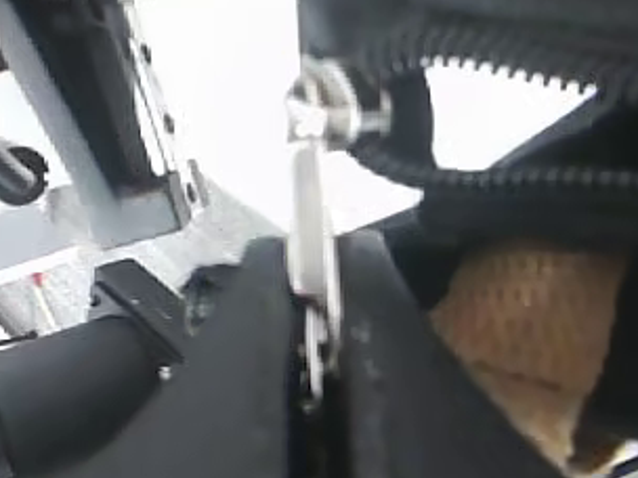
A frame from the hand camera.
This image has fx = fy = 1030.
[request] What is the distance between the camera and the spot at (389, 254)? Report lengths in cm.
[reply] Estimated at 11.2 cm.
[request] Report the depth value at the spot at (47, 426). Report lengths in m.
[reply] Roughly 0.515 m.
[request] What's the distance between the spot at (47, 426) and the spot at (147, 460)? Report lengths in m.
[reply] About 0.459 m.
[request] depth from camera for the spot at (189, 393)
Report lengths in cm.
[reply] Depth: 8.6 cm.
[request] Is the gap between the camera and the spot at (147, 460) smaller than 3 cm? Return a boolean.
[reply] False
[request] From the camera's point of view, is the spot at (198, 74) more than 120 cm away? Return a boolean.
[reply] False
